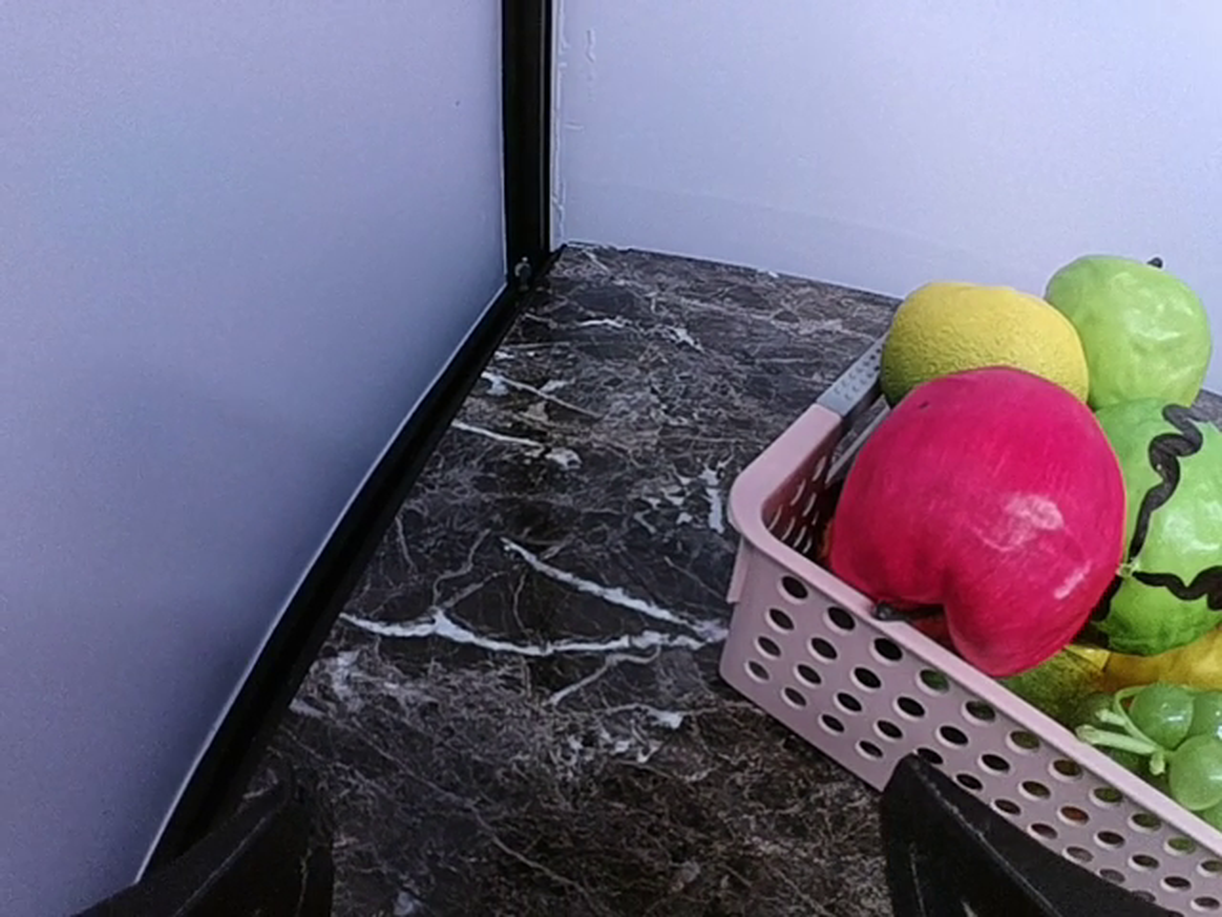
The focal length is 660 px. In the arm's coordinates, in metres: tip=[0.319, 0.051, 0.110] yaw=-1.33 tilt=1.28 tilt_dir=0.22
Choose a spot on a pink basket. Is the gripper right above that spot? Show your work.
Pink basket: pixel (867, 688)
Where the gripper would land: (588, 914)
Gap right in the picture ≈ 0.074 m
Gap up in the picture ≈ 0.047 m
Picture right, in the arm's axes = (cos(yaw), sin(yaw)) = (cos(-1.33), sin(-1.33)) = (0.238, -0.971)
Picture up, in the arm's axes = (-sin(yaw), cos(yaw)) = (0.971, 0.238)
Move = gap right × picture right + gap up × picture up = 0.074 × (0.238, -0.971) + 0.047 × (0.971, 0.238) = (0.063, -0.061) m
Target = tip + move = (0.319, 0.051) + (0.063, -0.061) = (0.382, -0.010) m
Length of the move = √(0.063² + (-0.061)²) = 0.088 m
Lined up (within 0.02 m)? 0.088 ≥ 0.02, so no
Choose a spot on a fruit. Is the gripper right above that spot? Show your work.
Fruit: pixel (951, 325)
Where the gripper would land: (588, 914)
Gap right in the picture ≈ 0.108 m
Gap up in the picture ≈ 0.129 m
Picture right, in the arm's axes = (cos(yaw), sin(yaw)) = (cos(-1.33), sin(-1.33)) = (0.238, -0.971)
Picture up, in the arm's axes = (-sin(yaw), cos(yaw)) = (0.971, 0.238)
Move = gap right × picture right + gap up × picture up = 0.108 × (0.238, -0.971) + 0.129 × (0.971, 0.238) = (0.151, -0.074) m
Target = tip + move = (0.319, 0.051) + (0.151, -0.074) = (0.470, -0.023) m
Length of the move = √(0.151² + (-0.074)²) = 0.168 m
Lined up (within 0.02 m)? 0.168 ≥ 0.02, so no
